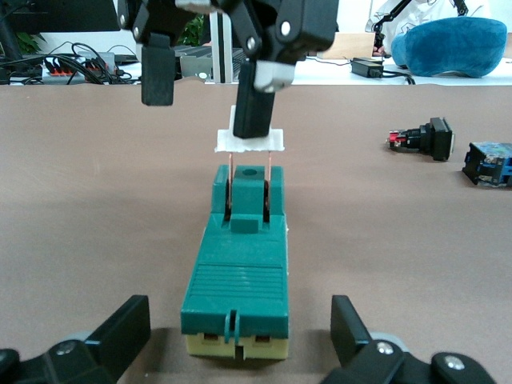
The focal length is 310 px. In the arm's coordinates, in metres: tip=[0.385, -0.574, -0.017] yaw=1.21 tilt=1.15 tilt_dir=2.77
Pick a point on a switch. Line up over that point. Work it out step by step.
Switch: at (236, 271)
Going straight down, the gripper lands at: (239, 312)
Gap right in the picture ≈ 0.000 m
Gap up in the picture ≈ -0.008 m, ignoring height (the point only appears above the landing spot because of the viewpoint)
Picture right, in the arm's axes = (cos(yaw), sin(yaw)) = (cos(1.21), sin(1.21)) = (0.353, 0.936)
Picture up, in the arm's axes = (-sin(yaw), cos(yaw)) = (-0.936, 0.353)
Move = gap right × picture right + gap up × picture up = 0.000 × (0.353, 0.936) + (-0.008) × (-0.936, 0.353) = (0.007, -0.003) m
New position = tip + move = (0.385, -0.574) + (0.007, -0.003) = (0.392, -0.577) m
Length of the move = √(0.007² + (-0.003)²) = 0.008 m
Lined up to begin with (within 0.02 m)? 0.008 < 0.02, so yes
